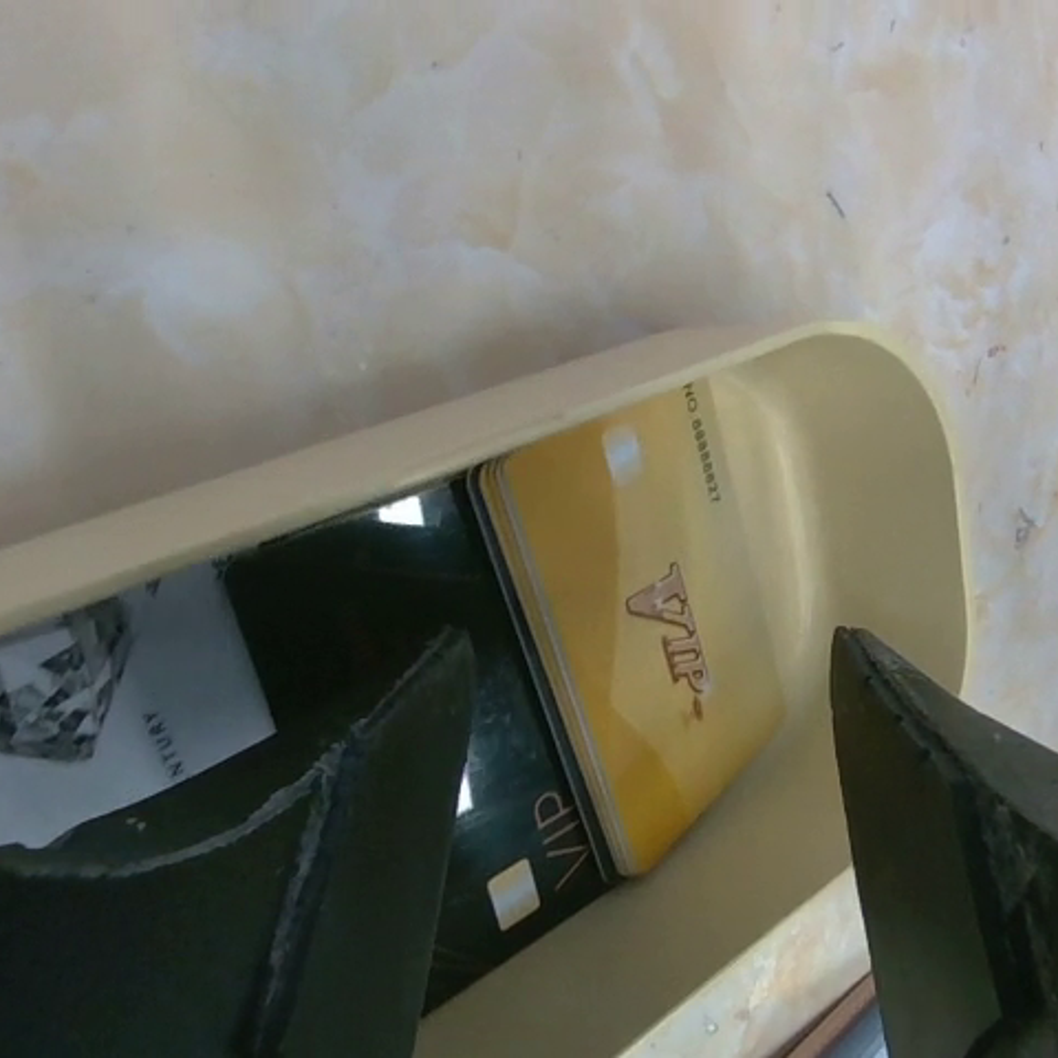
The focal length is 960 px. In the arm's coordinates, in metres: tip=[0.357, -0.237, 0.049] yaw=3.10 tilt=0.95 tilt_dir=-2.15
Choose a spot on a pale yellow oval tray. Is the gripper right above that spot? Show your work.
Pale yellow oval tray: at (836, 457)
Where the gripper would land: (578, 629)
Offset right in the picture ≈ 0.064 m
Offset up in the picture ≈ 0.030 m
Picture right, in the arm's axes = (cos(yaw), sin(yaw)) = (cos(3.10), sin(3.10)) = (-0.999, 0.042)
Picture up, in the arm's axes = (-sin(yaw), cos(yaw)) = (-0.042, -0.999)
Move = offset right × picture right + offset up × picture up = 0.064 × (-0.999, 0.042) + 0.030 × (-0.042, -0.999) = (-0.065, -0.027) m
New position = tip + move = (0.357, -0.237) + (-0.065, -0.027) = (0.292, -0.264) m
Length of the move = √((-0.065)² + (-0.027)²) = 0.070 m
Lined up (within 0.02 m)? 0.070 ≥ 0.02, so no
